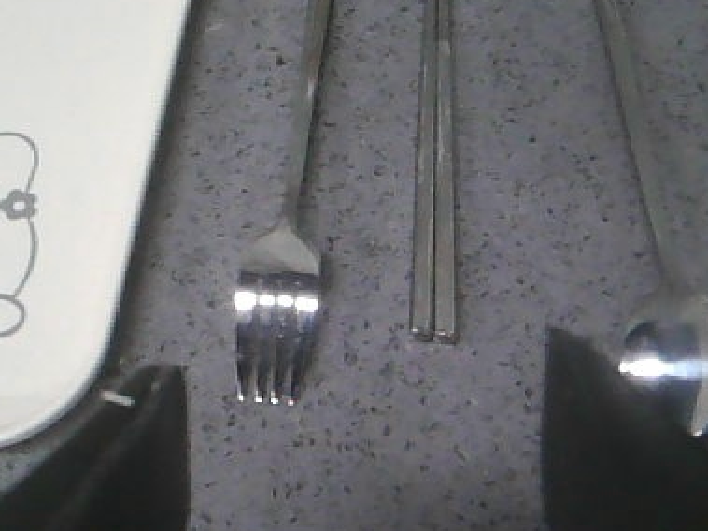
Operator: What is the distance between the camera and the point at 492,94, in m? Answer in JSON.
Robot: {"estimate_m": 0.321}
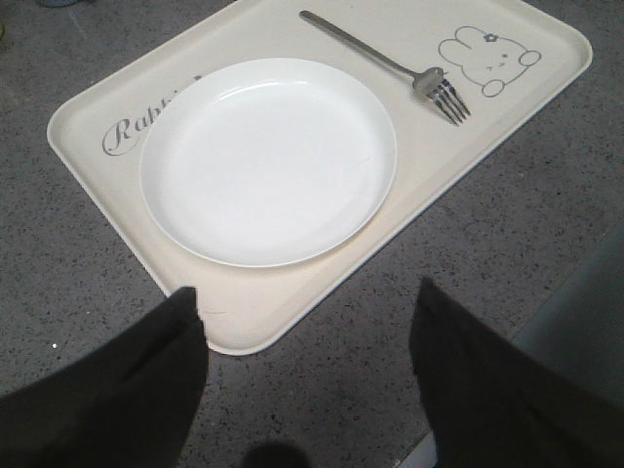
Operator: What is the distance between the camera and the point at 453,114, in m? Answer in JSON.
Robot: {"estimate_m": 0.367}
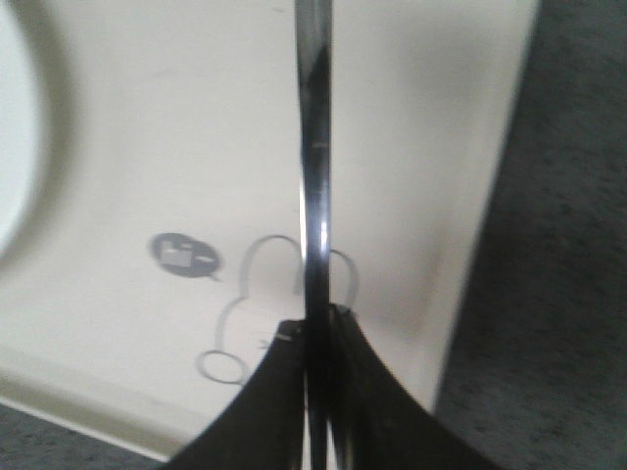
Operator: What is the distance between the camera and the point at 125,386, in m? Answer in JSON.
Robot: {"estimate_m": 0.217}
